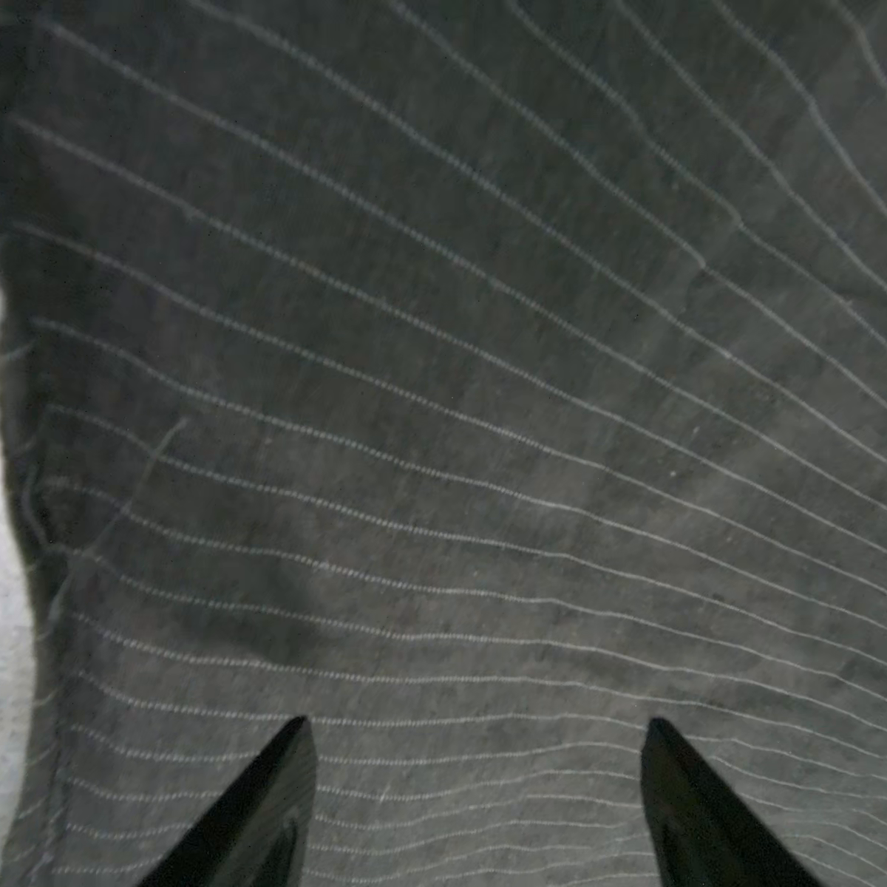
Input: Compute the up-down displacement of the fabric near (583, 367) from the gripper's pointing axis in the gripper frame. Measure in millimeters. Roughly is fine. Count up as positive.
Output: +55
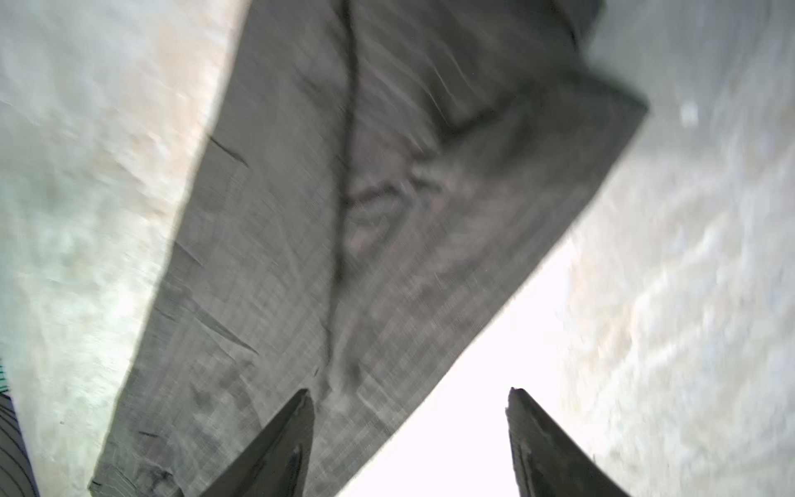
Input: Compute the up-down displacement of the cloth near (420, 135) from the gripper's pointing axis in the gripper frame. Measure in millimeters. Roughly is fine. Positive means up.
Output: +64
